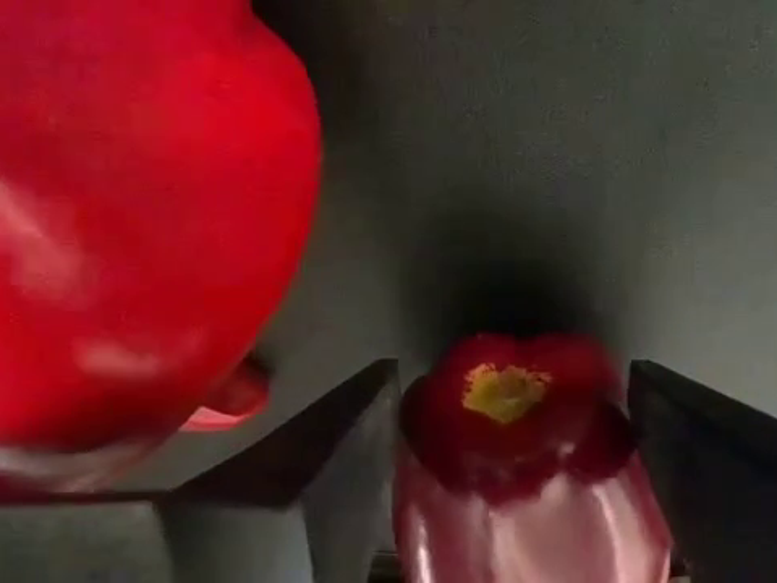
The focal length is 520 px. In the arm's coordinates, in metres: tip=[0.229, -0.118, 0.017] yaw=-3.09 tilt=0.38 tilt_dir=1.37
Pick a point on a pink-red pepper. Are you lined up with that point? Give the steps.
Pink-red pepper: pixel (107, 211)
Where the gripper would land: (517, 383)
Gap right in the picture ≈ -0.043 m
Gap up in the picture ≈ 0.059 m
Picture right, in the arm's axes = (cos(yaw), sin(yaw)) = (cos(-3.09), sin(-3.09)) = (-0.999, -0.052)
Picture up, in the arm's axes = (-sin(yaw), cos(yaw)) = (0.052, -0.999)
Move = gap right × picture right + gap up × picture up = -0.043 × (-0.999, -0.052) + 0.059 × (0.052, -0.999) = (0.046, -0.057) m
New position = tip + move = (0.229, -0.118) + (0.046, -0.057) = (0.275, -0.175) m
Length of the move = √(0.046² + (-0.057)²) = 0.073 m
Lined up (within 0.02 m)? 0.073 ≥ 0.02, so no
